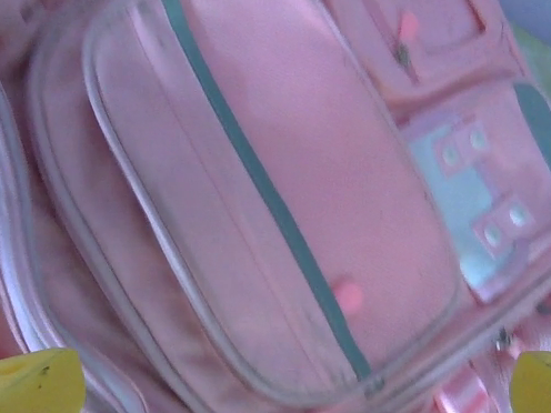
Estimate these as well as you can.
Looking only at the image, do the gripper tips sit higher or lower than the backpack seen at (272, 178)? lower
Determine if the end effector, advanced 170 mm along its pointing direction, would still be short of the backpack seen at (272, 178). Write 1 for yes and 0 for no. 0
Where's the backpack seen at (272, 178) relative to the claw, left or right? left
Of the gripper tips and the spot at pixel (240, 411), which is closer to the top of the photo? the gripper tips
